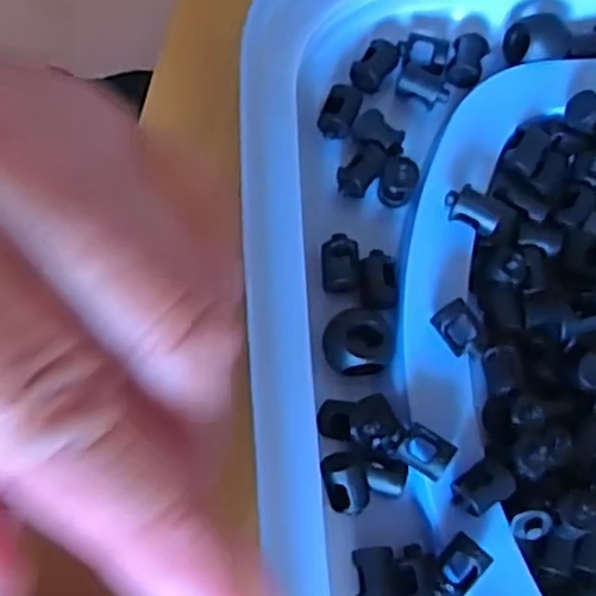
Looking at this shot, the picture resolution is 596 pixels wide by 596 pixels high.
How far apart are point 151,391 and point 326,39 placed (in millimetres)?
155

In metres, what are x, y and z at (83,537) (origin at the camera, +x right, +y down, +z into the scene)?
(-0.028, 0.031, 0.099)

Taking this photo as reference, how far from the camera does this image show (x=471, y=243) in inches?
8.39

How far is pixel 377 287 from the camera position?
0.682 ft

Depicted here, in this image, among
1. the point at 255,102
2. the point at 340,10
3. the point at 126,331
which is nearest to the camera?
the point at 126,331

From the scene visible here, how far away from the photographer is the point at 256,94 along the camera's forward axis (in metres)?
0.207

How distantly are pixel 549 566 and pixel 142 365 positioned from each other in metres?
0.127

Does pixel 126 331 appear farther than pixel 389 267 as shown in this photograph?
No

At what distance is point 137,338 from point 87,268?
1.1 centimetres

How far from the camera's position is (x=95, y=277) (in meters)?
0.104

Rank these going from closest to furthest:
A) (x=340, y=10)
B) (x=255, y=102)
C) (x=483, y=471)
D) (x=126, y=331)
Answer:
(x=126, y=331)
(x=483, y=471)
(x=255, y=102)
(x=340, y=10)

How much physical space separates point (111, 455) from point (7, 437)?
0.042 feet

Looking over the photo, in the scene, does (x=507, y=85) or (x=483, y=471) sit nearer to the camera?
(x=483, y=471)

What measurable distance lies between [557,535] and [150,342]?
0.416 ft

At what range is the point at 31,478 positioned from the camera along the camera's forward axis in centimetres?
9.6

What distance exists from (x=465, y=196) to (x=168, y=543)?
0.453 feet

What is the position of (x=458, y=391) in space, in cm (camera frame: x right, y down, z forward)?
(4.0, 2.4, 20.0)

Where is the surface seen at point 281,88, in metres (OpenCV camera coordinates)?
(-0.005, -0.055, 0.212)

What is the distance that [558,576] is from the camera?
0.186 meters

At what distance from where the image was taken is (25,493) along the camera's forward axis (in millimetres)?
97

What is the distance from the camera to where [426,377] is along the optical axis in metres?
0.201

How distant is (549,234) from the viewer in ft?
0.711

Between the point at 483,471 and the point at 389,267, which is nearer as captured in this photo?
the point at 483,471
